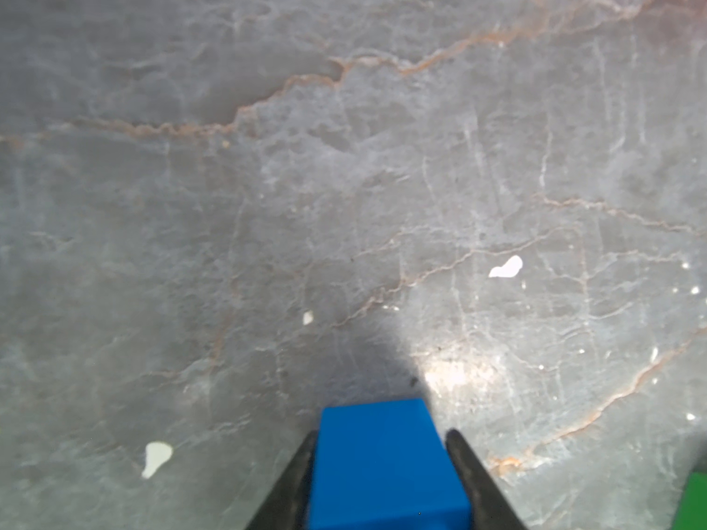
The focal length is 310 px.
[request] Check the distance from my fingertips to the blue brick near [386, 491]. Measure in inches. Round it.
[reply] 1 in
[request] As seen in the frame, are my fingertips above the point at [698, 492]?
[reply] yes
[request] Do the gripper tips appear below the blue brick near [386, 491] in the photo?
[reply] no
